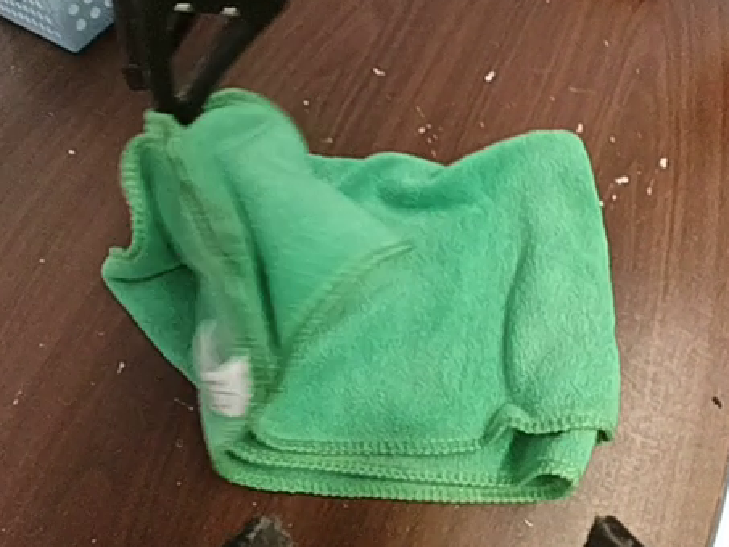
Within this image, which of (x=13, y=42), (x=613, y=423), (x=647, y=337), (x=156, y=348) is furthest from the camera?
(x=13, y=42)

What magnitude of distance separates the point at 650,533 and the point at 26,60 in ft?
1.753

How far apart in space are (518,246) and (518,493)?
0.333 feet

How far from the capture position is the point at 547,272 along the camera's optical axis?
204 millimetres

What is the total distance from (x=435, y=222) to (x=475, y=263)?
1.15 inches

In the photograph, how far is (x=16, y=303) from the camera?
0.888 ft

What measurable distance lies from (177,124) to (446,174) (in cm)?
12.5

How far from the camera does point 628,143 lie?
0.280 m

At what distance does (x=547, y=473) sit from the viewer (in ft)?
0.652

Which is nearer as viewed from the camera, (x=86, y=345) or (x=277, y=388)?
(x=277, y=388)

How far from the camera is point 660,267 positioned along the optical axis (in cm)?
24.4

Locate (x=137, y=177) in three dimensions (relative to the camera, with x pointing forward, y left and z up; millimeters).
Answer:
(211, 95, 39)

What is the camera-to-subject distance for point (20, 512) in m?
0.218

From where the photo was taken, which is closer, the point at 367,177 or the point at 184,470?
the point at 184,470

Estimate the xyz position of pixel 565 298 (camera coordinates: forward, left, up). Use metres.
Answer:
(0.197, -0.077, -0.010)

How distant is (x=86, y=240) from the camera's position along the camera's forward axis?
28.4 cm

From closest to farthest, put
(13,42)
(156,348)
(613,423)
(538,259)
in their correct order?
(613,423)
(538,259)
(156,348)
(13,42)

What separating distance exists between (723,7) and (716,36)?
0.165 ft

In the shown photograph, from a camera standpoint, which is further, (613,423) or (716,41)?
(716,41)

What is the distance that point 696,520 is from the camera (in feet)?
0.620

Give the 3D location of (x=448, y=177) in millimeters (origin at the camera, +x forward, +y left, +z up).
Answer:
(239, -37, 43)

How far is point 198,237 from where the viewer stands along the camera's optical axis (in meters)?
0.191

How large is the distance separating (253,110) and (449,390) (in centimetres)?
14.6
